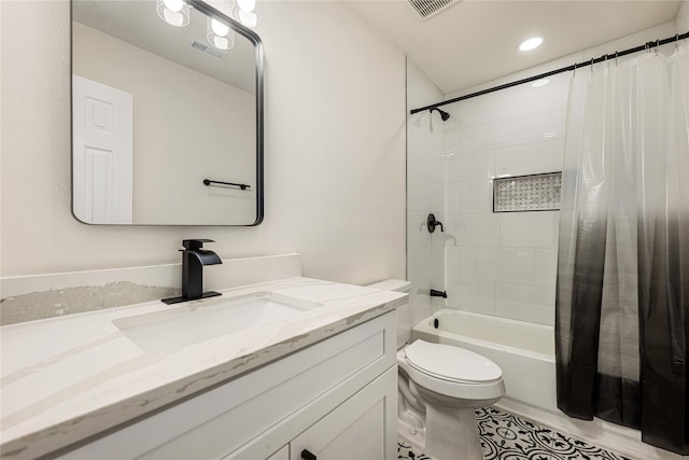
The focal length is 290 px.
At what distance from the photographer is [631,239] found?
57.4 inches

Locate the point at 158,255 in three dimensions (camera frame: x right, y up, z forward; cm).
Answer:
(-56, -8, 87)

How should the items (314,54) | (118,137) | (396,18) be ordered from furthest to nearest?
(396,18) → (314,54) → (118,137)

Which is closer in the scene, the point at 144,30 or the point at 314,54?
the point at 144,30

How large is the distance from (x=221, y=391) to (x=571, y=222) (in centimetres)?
190

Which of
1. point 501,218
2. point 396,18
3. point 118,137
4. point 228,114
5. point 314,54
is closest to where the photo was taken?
point 118,137

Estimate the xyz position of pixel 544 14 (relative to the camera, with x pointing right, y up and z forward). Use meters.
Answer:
(1.14, 1.23, 1.64)

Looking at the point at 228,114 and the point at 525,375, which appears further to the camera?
the point at 525,375

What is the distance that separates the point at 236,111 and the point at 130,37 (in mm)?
340

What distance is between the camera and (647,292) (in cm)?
135

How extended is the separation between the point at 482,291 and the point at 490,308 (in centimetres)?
14

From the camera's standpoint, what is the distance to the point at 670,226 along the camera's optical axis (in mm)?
1339

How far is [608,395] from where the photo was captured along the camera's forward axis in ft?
4.77

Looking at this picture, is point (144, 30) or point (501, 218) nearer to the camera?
point (144, 30)

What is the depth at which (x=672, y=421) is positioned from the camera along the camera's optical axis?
1269 mm

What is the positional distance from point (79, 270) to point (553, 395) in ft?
7.22

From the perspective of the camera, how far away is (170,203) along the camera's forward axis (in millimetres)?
897

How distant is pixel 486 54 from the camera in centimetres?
203

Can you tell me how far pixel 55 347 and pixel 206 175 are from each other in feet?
2.06

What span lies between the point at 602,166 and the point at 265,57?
71.3 inches

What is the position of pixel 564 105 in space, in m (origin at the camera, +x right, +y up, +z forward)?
(1.57, 0.89, 2.05)

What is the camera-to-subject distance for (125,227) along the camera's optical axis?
811 mm

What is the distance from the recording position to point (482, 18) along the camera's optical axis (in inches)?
65.6
